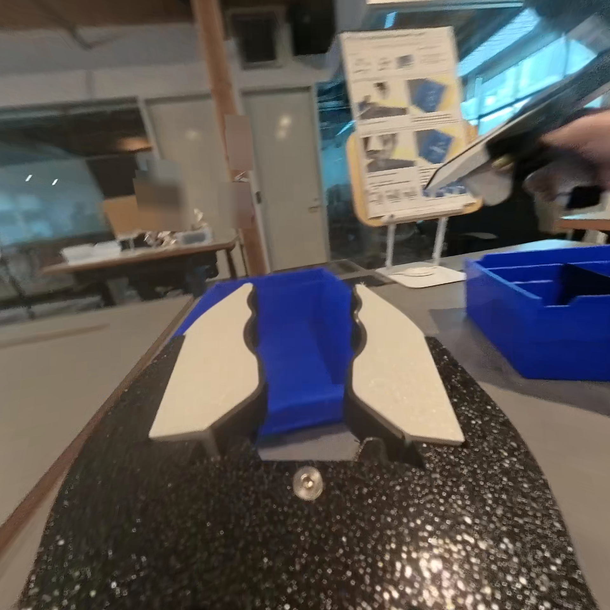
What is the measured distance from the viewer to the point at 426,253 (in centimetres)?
361.2

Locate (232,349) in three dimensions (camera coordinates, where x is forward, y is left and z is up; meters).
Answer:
(0.086, 0.024, -0.015)

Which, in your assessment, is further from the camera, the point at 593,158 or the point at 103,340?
the point at 103,340

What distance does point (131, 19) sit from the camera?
110.35 inches

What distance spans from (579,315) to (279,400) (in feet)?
0.968

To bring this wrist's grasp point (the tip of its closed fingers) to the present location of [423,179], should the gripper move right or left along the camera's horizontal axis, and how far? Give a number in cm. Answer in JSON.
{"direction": "right", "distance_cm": 29.4}

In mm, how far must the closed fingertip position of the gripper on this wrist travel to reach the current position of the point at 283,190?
4058

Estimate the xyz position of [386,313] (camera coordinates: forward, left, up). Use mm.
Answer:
(104, -33, -4)

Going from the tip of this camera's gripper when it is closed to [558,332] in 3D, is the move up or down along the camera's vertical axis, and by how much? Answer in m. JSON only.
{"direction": "down", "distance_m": 0.036}

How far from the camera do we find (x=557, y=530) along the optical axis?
4.7 cm

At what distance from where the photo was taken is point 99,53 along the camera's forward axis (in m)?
2.929

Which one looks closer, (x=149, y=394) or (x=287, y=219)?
(x=149, y=394)

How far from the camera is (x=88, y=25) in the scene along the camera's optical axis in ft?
9.147

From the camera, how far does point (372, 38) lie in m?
0.612

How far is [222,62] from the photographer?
6.912 ft

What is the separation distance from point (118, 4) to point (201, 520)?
4.471m

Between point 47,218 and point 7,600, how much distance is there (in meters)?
5.032

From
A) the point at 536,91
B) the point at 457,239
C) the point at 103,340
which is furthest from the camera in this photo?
the point at 536,91

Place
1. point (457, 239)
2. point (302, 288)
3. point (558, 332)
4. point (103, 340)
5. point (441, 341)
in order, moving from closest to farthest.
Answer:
point (558, 332) → point (441, 341) → point (302, 288) → point (103, 340) → point (457, 239)

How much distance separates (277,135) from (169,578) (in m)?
4.289

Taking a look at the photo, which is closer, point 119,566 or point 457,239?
point 119,566

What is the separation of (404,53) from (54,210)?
15.754 ft

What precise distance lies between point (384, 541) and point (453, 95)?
0.889 metres

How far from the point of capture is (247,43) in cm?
309.1

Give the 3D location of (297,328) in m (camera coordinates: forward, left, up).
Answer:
(0.481, 0.014, -0.043)

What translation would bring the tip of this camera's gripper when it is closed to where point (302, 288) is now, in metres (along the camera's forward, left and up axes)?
(0.339, 0.004, 0.022)

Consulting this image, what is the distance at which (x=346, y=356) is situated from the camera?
34.3cm
